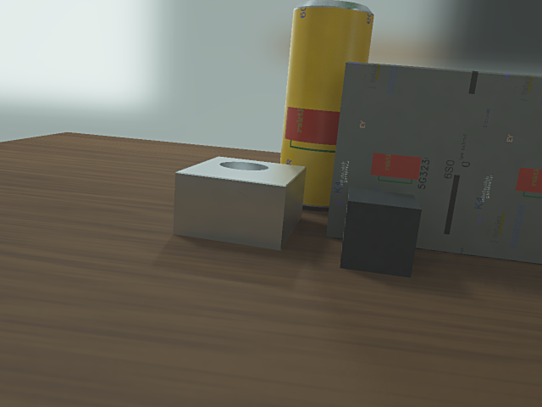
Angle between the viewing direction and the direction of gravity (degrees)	77
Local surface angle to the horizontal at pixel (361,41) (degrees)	90
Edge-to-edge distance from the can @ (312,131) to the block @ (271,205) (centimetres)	1.8
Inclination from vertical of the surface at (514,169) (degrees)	0
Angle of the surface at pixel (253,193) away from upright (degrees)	0
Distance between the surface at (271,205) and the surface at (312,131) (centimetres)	9.1
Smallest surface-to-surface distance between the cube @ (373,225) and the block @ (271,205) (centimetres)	2.9
